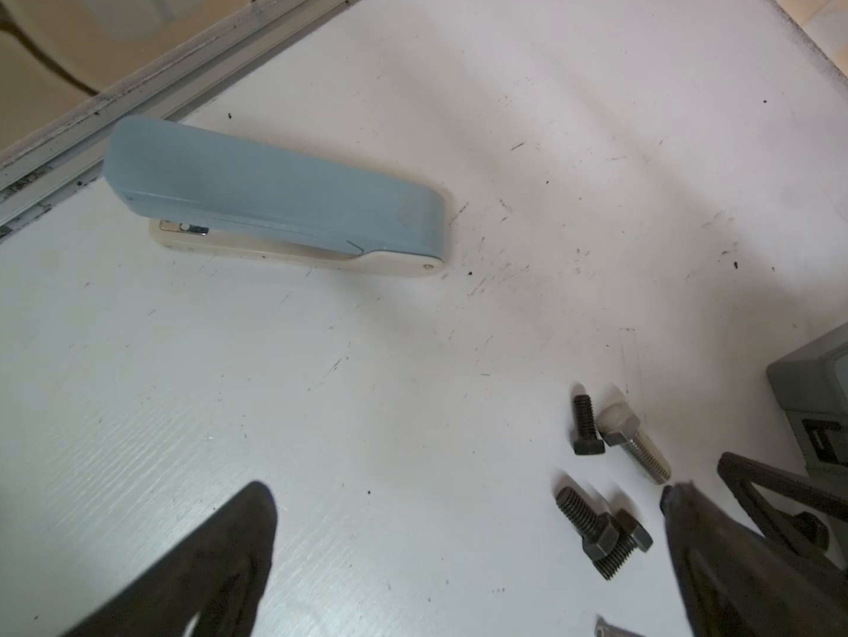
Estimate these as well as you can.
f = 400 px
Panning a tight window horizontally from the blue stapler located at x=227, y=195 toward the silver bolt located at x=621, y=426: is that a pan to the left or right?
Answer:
right
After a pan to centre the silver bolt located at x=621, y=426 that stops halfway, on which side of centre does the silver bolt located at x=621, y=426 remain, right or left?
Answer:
right
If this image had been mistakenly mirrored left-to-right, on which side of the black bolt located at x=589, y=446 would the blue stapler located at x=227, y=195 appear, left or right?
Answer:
right
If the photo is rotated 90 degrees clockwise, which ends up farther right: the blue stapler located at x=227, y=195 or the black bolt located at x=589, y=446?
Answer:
the blue stapler
